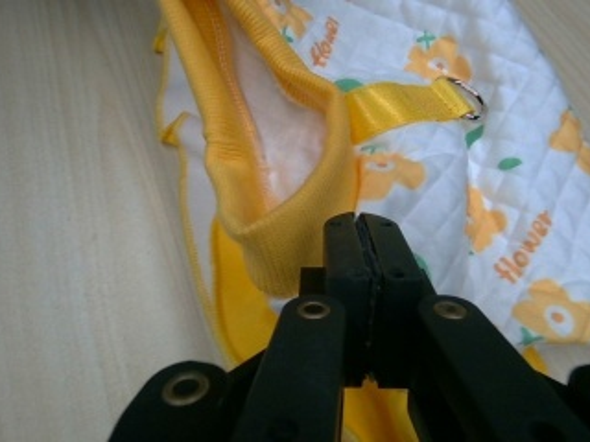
the spot at (30, 89) z-depth = 18 cm
more distant of the spot at (249, 196) / the spot at (2, 56) = the spot at (2, 56)
the spot at (362, 275) vs the spot at (117, 39) farther = the spot at (117, 39)
the spot at (91, 221) camera range = 16 cm
the spot at (238, 398) observed depth = 6 cm
